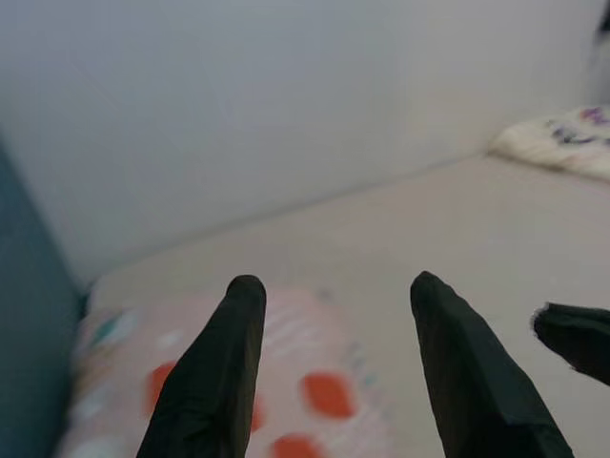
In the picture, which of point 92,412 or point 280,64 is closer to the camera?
point 92,412

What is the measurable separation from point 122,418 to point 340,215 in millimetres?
699

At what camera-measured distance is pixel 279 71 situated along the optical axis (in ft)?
2.806

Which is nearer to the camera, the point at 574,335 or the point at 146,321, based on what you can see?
the point at 574,335

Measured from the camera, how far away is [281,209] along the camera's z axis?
1.000 metres

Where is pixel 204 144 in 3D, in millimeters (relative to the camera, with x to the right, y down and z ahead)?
(-223, -181, 847)

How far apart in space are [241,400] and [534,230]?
94.9cm

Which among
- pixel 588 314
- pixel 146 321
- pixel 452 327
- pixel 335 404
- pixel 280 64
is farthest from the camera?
pixel 280 64

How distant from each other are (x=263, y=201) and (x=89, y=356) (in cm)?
57.5

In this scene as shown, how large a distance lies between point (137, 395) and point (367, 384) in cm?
25.0

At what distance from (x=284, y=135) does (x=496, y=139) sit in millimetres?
761

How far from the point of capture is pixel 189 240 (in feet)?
2.995

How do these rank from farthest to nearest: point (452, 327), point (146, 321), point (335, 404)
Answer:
point (146, 321) > point (335, 404) > point (452, 327)

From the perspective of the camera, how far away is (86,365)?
437 millimetres

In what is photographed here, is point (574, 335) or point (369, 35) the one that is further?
point (369, 35)

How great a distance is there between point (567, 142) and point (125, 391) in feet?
4.430

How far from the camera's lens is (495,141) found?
1267 millimetres

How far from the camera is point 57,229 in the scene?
0.782 meters

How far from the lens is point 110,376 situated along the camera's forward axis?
402mm

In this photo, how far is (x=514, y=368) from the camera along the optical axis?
6.9 centimetres

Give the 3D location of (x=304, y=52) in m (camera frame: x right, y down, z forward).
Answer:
(-0.004, -0.392, 0.863)

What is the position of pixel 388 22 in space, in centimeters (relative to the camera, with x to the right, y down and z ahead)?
(19.6, -49.0, 92.2)

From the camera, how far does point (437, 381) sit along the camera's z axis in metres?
0.084
